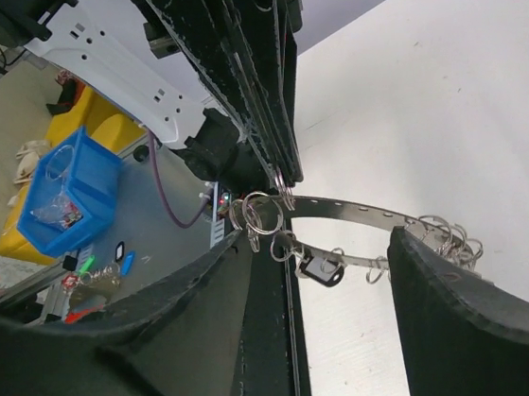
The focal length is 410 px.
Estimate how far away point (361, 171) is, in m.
0.545
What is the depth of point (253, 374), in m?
0.474
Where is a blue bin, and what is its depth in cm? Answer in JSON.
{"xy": [79, 169], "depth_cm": 82.4}
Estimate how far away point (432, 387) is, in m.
0.091
